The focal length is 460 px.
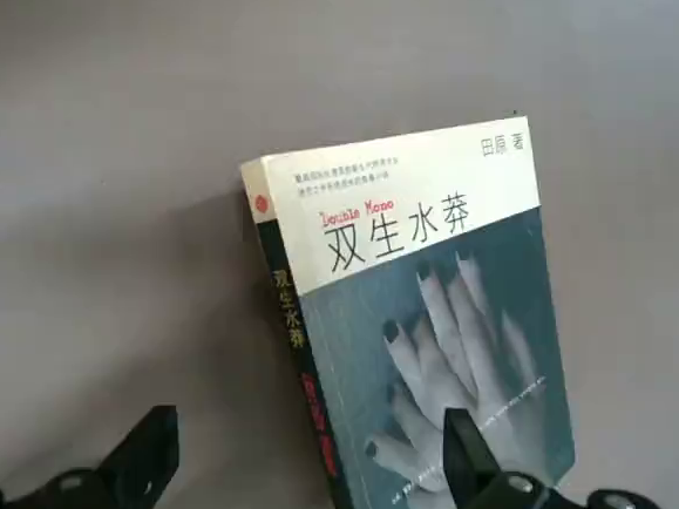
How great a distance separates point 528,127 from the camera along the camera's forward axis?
27.1 centimetres

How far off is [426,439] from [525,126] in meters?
0.169

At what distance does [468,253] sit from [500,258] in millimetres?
25

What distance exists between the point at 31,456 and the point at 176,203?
10.5 centimetres

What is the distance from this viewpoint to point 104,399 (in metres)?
0.169

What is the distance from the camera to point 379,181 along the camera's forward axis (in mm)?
188

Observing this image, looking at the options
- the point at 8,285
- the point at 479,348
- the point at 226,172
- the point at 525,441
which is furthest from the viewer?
the point at 525,441

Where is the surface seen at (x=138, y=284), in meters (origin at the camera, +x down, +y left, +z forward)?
(0.012, 0.077, 0.174)

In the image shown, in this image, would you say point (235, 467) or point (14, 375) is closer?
point (14, 375)

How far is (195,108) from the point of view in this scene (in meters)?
0.183

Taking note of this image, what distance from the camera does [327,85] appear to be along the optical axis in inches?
8.29

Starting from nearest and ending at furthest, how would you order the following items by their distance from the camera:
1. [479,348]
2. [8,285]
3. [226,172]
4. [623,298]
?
[8,285], [226,172], [479,348], [623,298]

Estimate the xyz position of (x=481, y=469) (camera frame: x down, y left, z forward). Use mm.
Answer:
(51, -33, 105)

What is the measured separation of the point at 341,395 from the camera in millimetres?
171

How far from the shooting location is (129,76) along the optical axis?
172mm

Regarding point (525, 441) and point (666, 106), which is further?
point (666, 106)

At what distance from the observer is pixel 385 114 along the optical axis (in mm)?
226

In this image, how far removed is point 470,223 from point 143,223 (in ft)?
0.484

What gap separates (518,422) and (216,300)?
0.566 feet

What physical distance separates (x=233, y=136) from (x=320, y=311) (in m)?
0.083

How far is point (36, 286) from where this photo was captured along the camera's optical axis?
0.159m

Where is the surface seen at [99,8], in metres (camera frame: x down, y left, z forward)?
(-0.090, 0.088, 0.167)

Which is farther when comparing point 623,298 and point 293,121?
point 623,298
